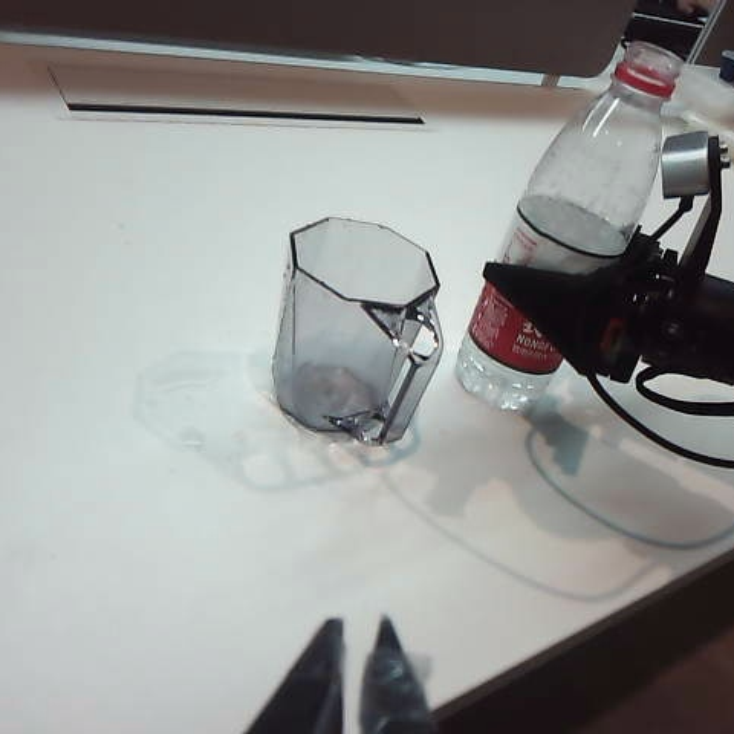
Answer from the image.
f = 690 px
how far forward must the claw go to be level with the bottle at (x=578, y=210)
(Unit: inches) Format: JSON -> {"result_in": 11.8}
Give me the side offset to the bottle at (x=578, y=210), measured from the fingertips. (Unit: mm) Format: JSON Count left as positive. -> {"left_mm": -87}
